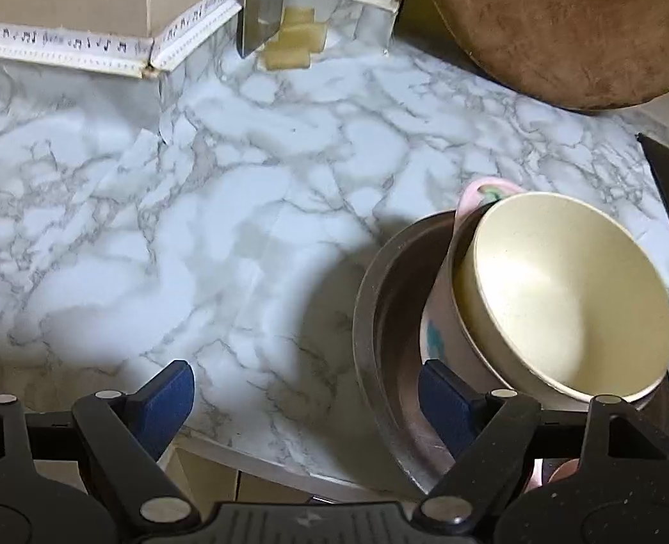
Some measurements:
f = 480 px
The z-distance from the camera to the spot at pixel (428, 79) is 0.479 m.
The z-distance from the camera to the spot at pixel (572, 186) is 0.416 m.
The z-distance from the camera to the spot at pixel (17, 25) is 0.292 m.
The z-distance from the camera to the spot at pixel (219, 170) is 0.331 m.
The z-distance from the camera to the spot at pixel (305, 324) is 0.268 m.
